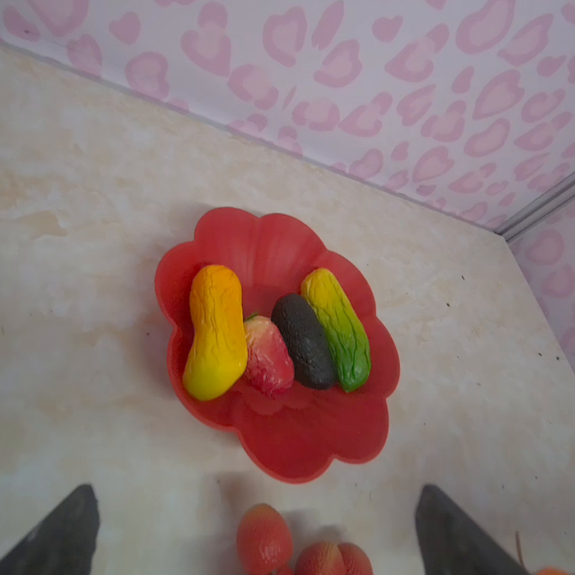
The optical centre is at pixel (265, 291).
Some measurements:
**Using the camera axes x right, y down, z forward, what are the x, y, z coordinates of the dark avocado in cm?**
3.5, 2.3, 35.2

